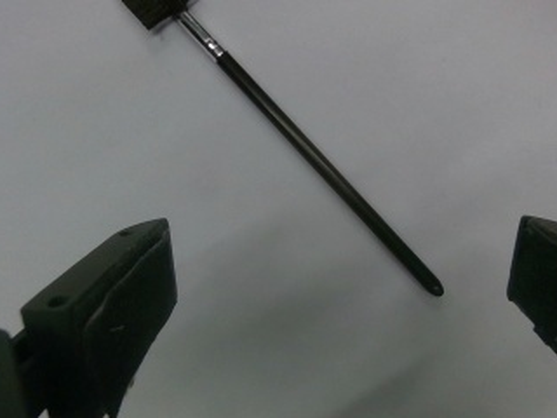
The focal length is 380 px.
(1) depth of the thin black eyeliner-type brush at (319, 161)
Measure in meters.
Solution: I'd say 0.136 meters.
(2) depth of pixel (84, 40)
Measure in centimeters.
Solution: Pixel (84, 40) sits about 14.3 centimeters away.
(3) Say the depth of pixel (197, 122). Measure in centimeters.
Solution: 14.0 centimeters.
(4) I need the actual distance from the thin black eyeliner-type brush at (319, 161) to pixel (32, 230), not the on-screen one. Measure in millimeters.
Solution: My estimate is 105 millimeters.
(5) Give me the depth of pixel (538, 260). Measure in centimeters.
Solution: Its depth is about 8.2 centimeters.
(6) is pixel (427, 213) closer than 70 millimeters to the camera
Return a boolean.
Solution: false
